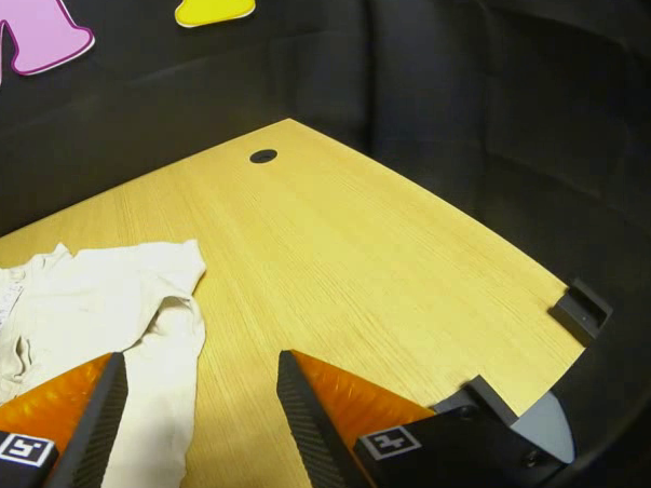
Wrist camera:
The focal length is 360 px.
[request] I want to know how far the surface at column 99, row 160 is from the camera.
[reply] 0.559 m.
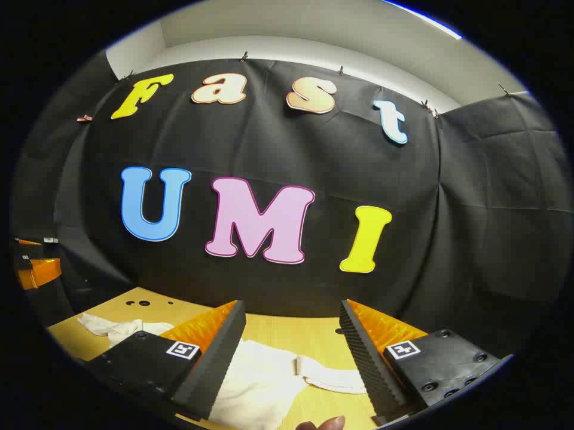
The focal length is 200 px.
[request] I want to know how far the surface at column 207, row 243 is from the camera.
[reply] 0.657 m.
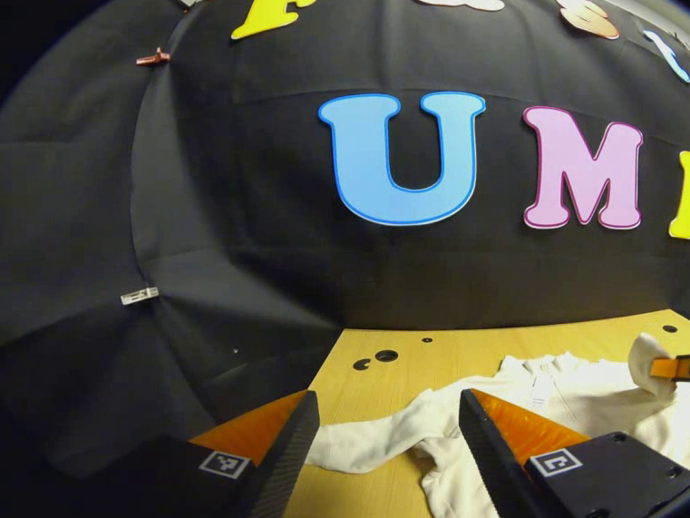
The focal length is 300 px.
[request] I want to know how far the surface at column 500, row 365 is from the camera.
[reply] 0.536 m.
